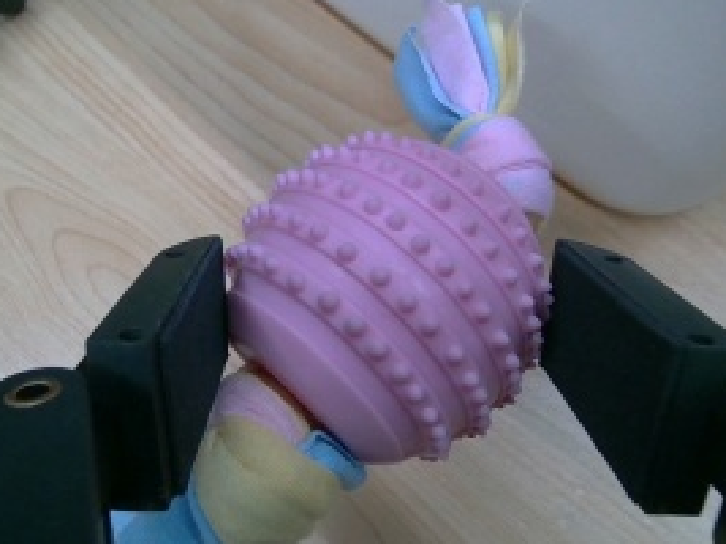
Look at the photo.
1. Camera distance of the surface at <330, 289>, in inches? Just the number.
3.3
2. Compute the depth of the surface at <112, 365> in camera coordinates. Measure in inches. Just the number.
2.7
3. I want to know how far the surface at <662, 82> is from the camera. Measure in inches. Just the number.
5.8
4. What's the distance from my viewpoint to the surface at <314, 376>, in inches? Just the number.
3.4
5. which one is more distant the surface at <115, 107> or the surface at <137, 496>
surface at <115, 107>
